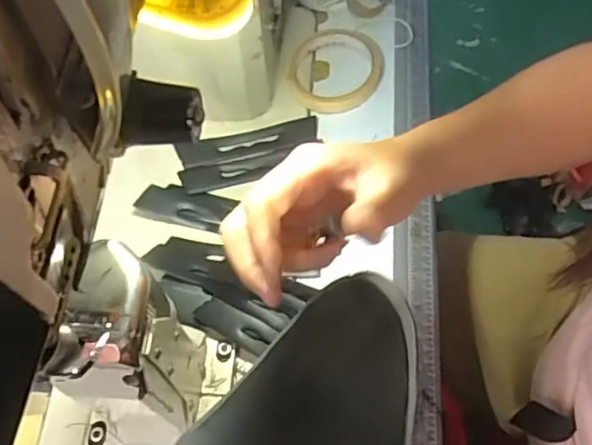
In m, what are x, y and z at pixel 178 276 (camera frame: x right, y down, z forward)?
(-0.093, 0.043, 0.466)

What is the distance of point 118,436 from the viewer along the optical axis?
420 mm

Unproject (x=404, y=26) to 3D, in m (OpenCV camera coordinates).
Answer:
(0.108, -0.194, 0.583)

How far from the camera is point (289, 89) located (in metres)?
0.550

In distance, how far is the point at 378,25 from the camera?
0.576 m

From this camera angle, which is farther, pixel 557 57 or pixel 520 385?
pixel 520 385

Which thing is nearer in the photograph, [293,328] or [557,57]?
[293,328]

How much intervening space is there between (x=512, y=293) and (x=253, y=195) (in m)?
0.381

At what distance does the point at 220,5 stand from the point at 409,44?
37.7 centimetres

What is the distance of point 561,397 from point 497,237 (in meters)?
0.218

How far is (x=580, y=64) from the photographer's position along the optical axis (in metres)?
0.408

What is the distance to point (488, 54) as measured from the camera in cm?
145.1

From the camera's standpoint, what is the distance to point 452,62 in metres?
1.429

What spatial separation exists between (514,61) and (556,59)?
111.6 cm

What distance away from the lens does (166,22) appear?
24.1 centimetres

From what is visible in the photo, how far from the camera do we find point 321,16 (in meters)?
0.599

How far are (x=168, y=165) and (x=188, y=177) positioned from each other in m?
0.021

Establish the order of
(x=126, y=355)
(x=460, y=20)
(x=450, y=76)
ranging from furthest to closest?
(x=460, y=20) → (x=450, y=76) → (x=126, y=355)

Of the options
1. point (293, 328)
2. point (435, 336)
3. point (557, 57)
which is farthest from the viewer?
point (435, 336)

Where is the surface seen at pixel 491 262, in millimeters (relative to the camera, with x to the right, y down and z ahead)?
(203, 42, 609)

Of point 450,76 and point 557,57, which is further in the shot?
point 450,76

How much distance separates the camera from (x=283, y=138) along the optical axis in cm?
53.6

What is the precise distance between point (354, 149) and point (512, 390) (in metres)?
0.382
